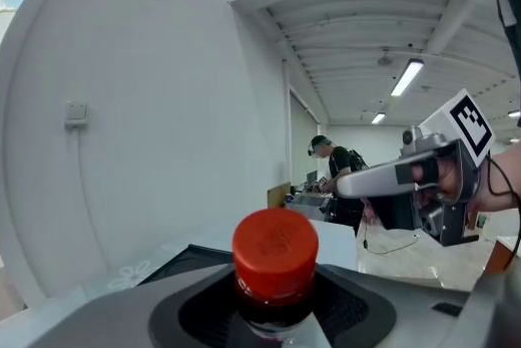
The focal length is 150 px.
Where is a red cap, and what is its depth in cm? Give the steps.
Location: (275, 251)
Edges: (233, 258), (316, 258)
Apparent size = 316 − 233 = 83 px
Physical size ≈ 4.1 cm
Depth = focal length × physical size / apparent size = 150 × 4.1 / 83 = 7.4 cm
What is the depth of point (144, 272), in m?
0.321
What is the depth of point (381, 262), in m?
1.660
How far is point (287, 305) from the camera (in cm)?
7.8
